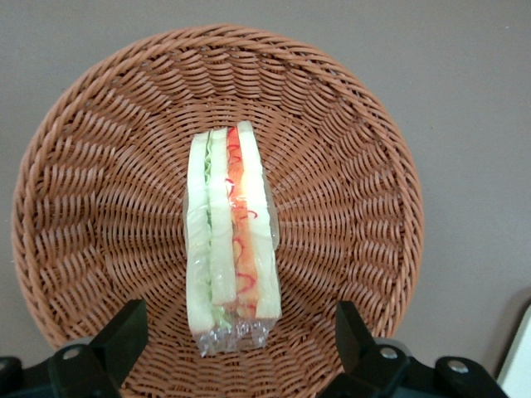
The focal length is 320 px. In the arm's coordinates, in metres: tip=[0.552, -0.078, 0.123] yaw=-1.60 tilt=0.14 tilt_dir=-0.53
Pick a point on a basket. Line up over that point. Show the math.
Basket: at (349, 158)
Where the gripper would land: (243, 306)
Gap right in the picture ≈ 0.088 m
Gap up in the picture ≈ 0.083 m
Picture right, in the arm's axes = (cos(yaw), sin(yaw)) = (cos(-1.60), sin(-1.60)) = (-0.029, -1.000)
Picture up, in the arm's axes = (-sin(yaw), cos(yaw)) = (1.000, -0.029)
Move = gap right × picture right + gap up × picture up = 0.088 × (-0.029, -1.000) + 0.083 × (1.000, -0.029) = (0.080, -0.090) m
Goal = tip + move = (0.552, -0.078) + (0.080, -0.090) = (0.632, -0.168) m
Length of the move = √(0.080² + (-0.090)²) = 0.120 m
Already lined up (within 0.02 m)? 0.120 ≥ 0.02, so no
